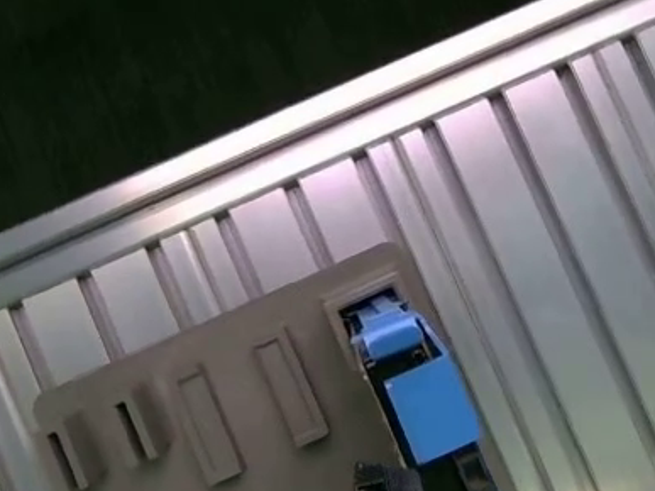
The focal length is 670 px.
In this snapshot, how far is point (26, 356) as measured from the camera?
35.6cm

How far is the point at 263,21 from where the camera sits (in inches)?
45.45

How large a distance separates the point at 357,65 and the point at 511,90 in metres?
0.83

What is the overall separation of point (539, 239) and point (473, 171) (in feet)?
0.16

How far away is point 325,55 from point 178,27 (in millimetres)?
263

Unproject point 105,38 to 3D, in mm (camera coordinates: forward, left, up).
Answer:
(1161, 388, 363)

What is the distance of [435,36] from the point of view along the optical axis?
3.756ft

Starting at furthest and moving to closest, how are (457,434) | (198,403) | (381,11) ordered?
(381,11), (198,403), (457,434)

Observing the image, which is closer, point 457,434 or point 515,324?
point 457,434

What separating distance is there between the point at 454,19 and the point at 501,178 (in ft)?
2.88

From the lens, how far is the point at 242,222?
0.35 meters

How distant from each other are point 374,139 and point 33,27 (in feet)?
3.37

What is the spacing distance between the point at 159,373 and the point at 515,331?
186mm

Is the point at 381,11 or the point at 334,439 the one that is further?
the point at 381,11

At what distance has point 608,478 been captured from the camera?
352mm

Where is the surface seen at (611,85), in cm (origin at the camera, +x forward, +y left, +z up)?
(35.4, -15.4, 8.7)

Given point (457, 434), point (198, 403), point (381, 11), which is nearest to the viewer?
point (457, 434)

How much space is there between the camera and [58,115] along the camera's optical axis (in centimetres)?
116.0

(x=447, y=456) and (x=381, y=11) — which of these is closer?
(x=447, y=456)

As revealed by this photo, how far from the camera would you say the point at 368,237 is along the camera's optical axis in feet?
1.16

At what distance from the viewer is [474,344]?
1.158 ft

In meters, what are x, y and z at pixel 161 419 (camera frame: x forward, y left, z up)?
(0.344, 0.083, -0.087)

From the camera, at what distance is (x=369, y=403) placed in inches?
13.57
